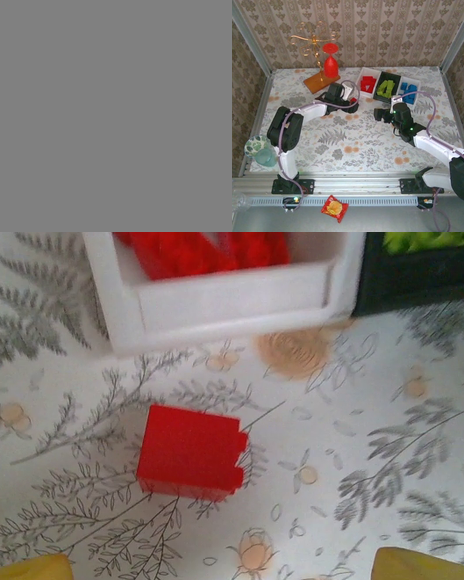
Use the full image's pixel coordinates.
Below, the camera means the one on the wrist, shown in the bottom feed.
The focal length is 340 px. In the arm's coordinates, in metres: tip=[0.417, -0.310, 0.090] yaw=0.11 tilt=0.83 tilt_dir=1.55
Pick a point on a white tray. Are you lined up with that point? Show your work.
White tray: at (230, 306)
Going straight down, the gripper lands at: (201, 571)
Offset right in the picture ~ 0.008 m
Offset up in the picture ~ 0.111 m
Picture right, in the arm's axes = (cos(yaw), sin(yaw)) = (cos(0.11), sin(0.11)) = (0.994, 0.110)
Picture up, in the arm's axes = (-sin(yaw), cos(yaw)) = (-0.110, 0.994)
Move = offset right * picture right + offset up * picture up = 0.008 * (0.994, 0.110) + 0.111 * (-0.110, 0.994) = (-0.004, 0.111) m
New position = tip + move = (0.417, -0.310) + (-0.004, 0.111) = (0.413, -0.199) m
Length of the move = sqrt((-0.004)**2 + 0.111**2) = 0.111 m
Lined up (within 0.02 m)? 0.111 >= 0.02, so no
